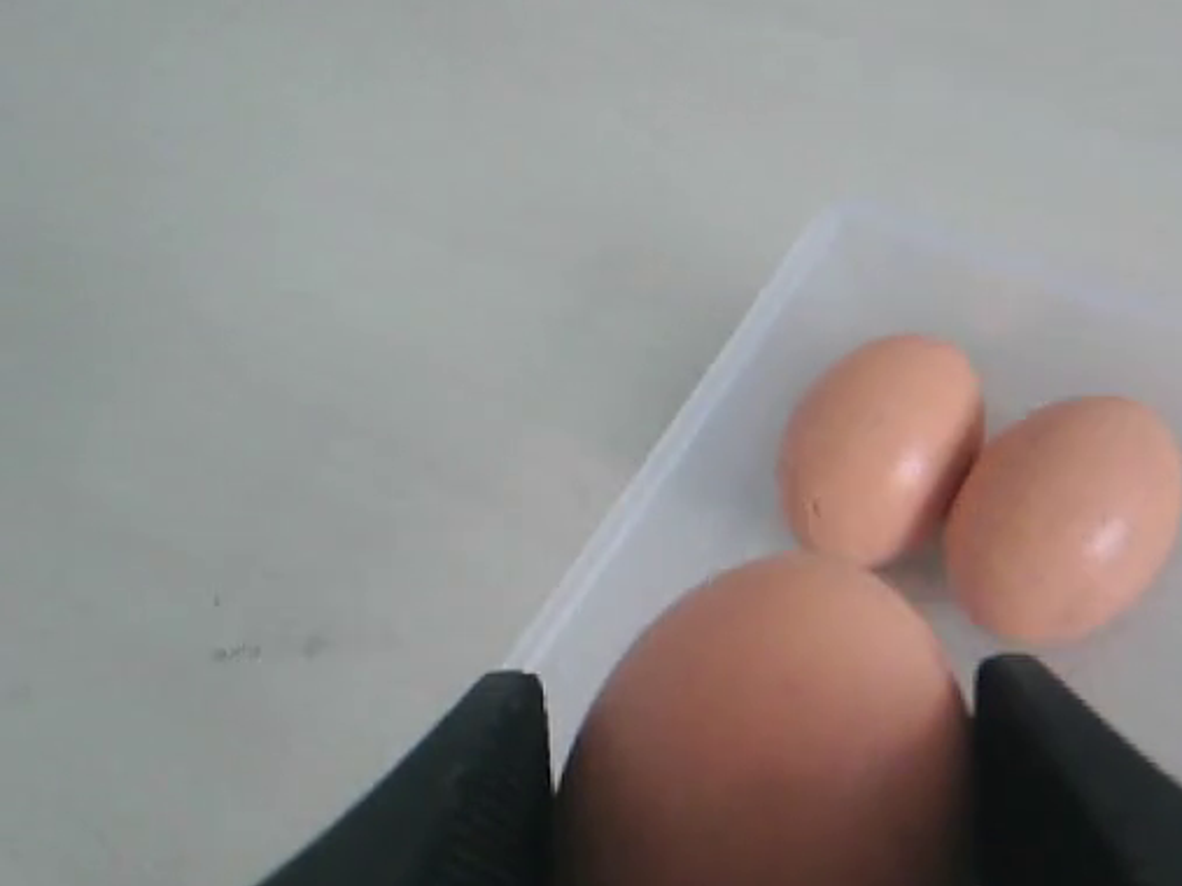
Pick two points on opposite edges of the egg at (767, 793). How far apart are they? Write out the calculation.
Physical size ≈ 3.9 cm
Opposite edges: (558, 793), (968, 793)
Size in the image = 968 - 558 = 410 px
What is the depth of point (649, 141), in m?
0.368
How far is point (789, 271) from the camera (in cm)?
32.9
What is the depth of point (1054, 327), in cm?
29.9
